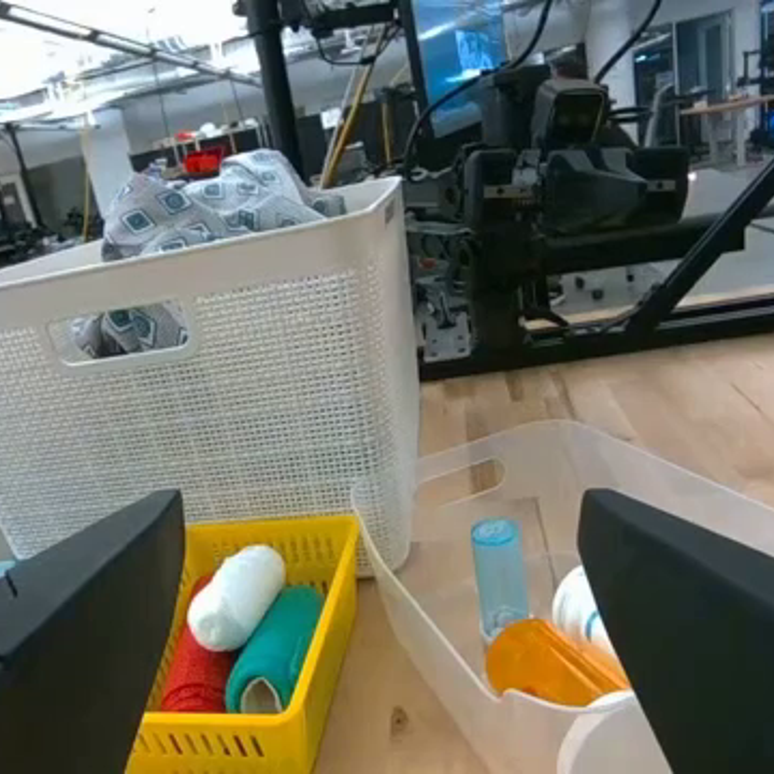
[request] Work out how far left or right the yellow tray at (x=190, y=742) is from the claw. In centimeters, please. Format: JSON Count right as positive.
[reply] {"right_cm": -6.4}
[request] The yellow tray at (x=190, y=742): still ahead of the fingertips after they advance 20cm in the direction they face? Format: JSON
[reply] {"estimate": false}
